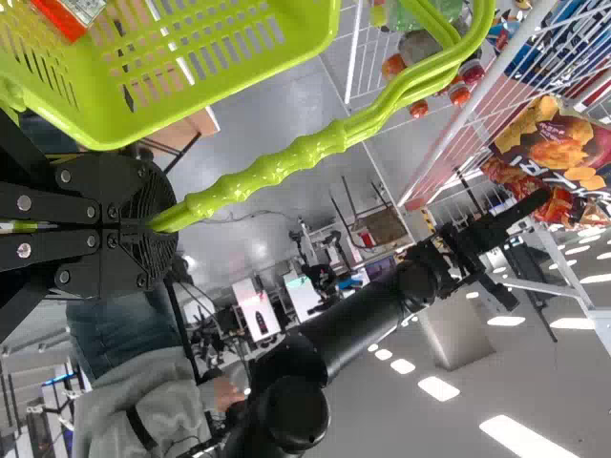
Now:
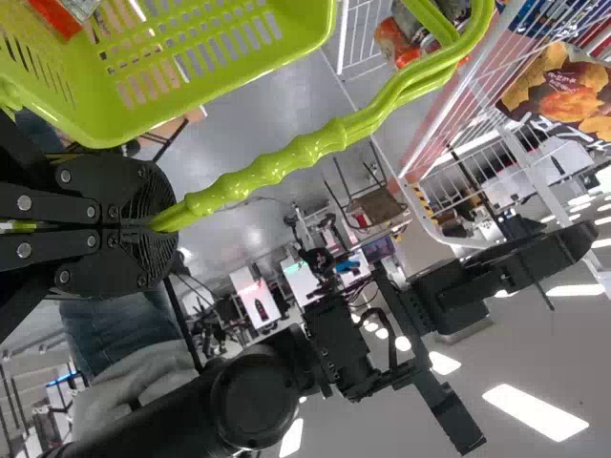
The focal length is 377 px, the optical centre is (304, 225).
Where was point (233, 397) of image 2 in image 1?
moved
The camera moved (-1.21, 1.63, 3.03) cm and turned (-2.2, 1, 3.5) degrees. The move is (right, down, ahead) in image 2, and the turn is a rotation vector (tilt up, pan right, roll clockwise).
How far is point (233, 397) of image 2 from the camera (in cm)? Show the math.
Match in image 1: it moved, so can't triangulate
Depth ~ 30.0 cm
